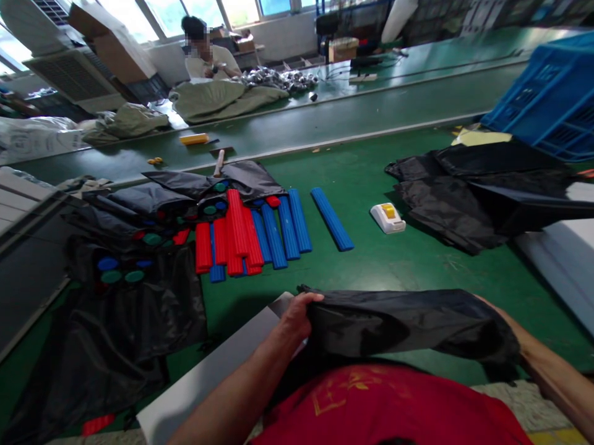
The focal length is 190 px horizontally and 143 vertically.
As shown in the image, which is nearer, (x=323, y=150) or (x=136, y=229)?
(x=136, y=229)

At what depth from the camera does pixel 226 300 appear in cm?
51.5

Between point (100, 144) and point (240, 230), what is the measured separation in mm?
1612

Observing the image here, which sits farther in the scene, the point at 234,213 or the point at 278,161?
the point at 278,161

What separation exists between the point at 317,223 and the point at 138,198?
1.916 ft

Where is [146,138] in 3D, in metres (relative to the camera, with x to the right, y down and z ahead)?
(-1.115, -0.825, 1.344)

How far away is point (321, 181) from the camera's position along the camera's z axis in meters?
0.740

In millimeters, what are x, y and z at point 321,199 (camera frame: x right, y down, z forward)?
(84, -105, 644)

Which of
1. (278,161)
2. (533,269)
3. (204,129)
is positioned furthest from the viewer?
(204,129)

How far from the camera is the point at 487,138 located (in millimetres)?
753

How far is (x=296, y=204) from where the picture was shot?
2.136ft

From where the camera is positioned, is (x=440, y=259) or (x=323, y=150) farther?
(x=323, y=150)

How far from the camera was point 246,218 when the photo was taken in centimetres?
58.7

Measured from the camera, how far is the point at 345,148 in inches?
33.27

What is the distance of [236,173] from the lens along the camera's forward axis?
0.748m

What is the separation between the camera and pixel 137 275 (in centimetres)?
48.8

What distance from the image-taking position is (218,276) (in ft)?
1.729

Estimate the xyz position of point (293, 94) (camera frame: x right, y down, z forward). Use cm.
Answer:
(-2.9, -132.5, 142.1)

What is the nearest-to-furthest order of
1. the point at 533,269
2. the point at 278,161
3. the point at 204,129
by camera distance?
the point at 533,269 → the point at 278,161 → the point at 204,129

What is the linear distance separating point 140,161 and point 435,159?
1458 mm

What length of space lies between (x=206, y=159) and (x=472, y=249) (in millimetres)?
1197

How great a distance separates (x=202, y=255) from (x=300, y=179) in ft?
1.672

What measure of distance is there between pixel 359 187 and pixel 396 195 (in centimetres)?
13.2
